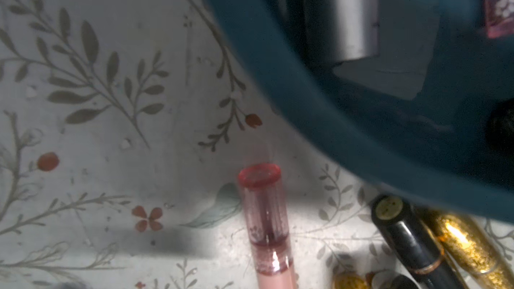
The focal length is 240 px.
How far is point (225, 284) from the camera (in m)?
0.115
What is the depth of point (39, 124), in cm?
8.4
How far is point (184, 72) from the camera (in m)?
0.087
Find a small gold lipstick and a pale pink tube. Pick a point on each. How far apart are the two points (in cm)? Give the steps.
Small gold lipstick: at (466, 241), depth ≈ 11.0 cm
Pale pink tube: at (261, 177), depth ≈ 9.4 cm
Gap in the image plane ≈ 9.5 cm
Depth gap = 11.0 - 9.4 = 1.6 cm
Distance = √(gap in the image plane² + depth gap²) = √(9.5² + 1.6²) = 9.6 cm
